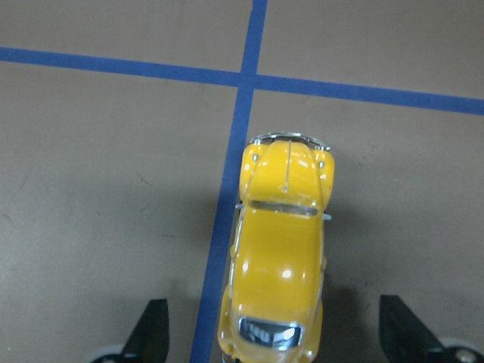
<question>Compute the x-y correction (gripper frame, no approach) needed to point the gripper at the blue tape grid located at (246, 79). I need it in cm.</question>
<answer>left by 1.2, up by 11.4</answer>
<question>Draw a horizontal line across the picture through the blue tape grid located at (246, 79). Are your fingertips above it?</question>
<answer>no</answer>
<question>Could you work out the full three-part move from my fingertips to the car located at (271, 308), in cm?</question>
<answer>left by 0.2, up by 1.1, back by 2.1</answer>
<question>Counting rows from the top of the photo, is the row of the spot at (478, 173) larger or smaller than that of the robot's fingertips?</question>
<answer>smaller</answer>
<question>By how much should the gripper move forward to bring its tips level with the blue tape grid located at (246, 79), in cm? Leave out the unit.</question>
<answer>7.2</answer>
